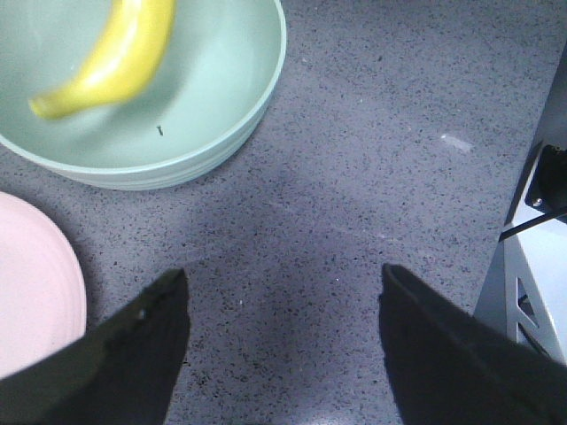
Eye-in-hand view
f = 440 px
[request] Say how the jaws should travel, in their own frame, to arrive at the banana located at (x=122, y=62).
[reply] 85 millimeters to the left, 55 millimeters up and 153 millimeters forward in the hand's frame.
[request] The pink plate located at (x=42, y=285) on the left side of the tool? True or false?
[reply] true
[request] The green bowl located at (x=204, y=104) is the target. How far do I shift sideways and vertically to align?
[reply] 59 millimeters to the left and 18 millimeters up, then it's aligned.
[request] how far ahead of the gripper tips is the green bowl located at (x=204, y=104) along its axis
[reply] Something like 249 millimeters.
[request] What is the depth gap between the gripper fingertips and the pink plate located at (x=42, y=285), along the approach direction only?
[reply] The pink plate located at (x=42, y=285) is 151 millimeters ahead.
